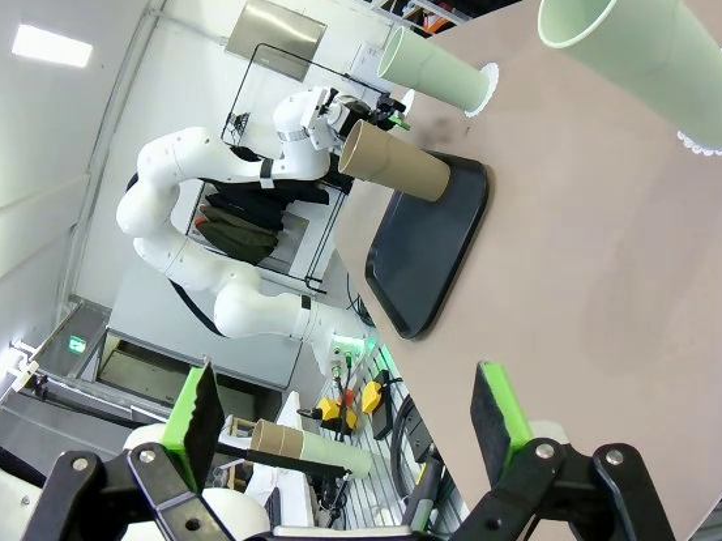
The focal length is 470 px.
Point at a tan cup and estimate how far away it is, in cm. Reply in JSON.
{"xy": [376, 156], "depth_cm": 65.5}
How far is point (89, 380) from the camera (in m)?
4.009
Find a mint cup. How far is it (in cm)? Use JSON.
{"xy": [611, 15], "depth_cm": 19.9}
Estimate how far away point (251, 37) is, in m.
4.189
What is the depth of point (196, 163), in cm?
97.4
